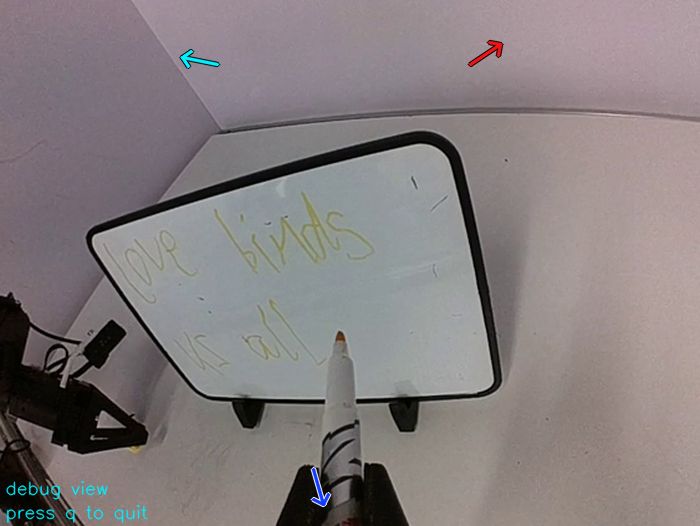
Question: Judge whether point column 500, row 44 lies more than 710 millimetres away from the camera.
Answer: no

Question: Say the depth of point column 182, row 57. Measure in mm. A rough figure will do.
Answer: about 768 millimetres

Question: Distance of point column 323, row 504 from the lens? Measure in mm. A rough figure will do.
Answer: about 82 millimetres

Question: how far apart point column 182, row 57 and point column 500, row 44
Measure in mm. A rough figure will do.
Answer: about 624 millimetres

